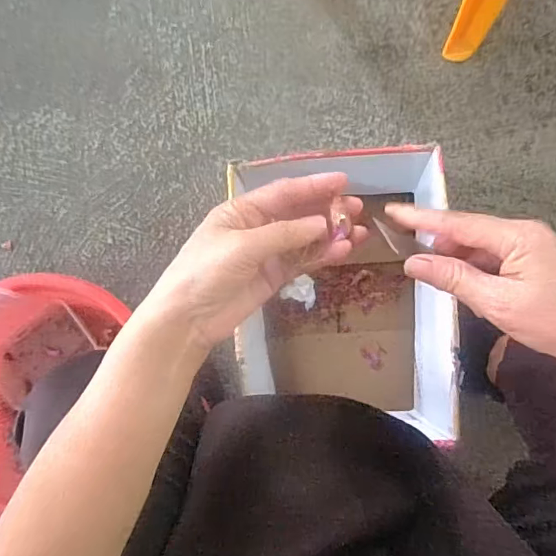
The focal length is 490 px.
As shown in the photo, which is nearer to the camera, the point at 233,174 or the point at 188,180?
the point at 233,174

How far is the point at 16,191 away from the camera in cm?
83.4

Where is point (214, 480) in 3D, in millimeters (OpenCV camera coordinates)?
(-53, 171, 417)

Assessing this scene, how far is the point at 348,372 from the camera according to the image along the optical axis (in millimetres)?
805

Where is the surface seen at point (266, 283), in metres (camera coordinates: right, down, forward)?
(-0.008, 0.004, 0.344)

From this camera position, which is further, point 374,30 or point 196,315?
point 374,30

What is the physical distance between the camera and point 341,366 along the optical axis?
80.4cm

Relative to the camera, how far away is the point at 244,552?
413 mm

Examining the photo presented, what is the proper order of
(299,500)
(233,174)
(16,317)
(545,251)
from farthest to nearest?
(16,317)
(233,174)
(299,500)
(545,251)

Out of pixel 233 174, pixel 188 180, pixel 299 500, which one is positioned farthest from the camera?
pixel 188 180

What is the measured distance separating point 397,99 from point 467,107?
0.113 metres

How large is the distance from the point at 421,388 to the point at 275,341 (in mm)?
228

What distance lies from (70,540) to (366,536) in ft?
0.847

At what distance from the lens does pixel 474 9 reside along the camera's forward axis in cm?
70.5

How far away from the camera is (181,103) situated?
82.7 cm

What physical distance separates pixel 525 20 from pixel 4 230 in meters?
0.924

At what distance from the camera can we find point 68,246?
32.60 inches

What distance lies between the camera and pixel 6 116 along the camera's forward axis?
83.9 centimetres

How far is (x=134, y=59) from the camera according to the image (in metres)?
0.834

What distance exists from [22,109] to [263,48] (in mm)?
420

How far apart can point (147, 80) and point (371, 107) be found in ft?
1.239

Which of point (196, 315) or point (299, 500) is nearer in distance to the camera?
point (196, 315)

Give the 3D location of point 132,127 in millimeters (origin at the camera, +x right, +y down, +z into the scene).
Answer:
(-244, -252, 828)
